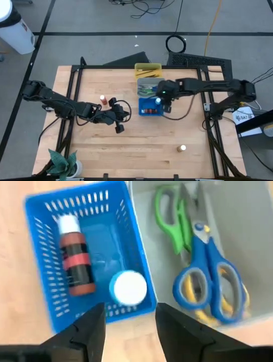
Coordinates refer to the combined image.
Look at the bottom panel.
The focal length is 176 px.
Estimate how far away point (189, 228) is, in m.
0.219
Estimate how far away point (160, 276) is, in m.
0.243
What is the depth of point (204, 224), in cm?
21.8
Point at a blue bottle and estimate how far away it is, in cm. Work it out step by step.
Location: (128, 287)
Opposite edges: (128, 270), (128, 305)
Apparent size = 305 − 270 = 35 px
Real size ≈ 2.9 cm
Depth = focal length × real size / apparent size = 176 × 2.9 / 35 = 14.6 cm
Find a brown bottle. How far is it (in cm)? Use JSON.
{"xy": [75, 257], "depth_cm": 20.7}
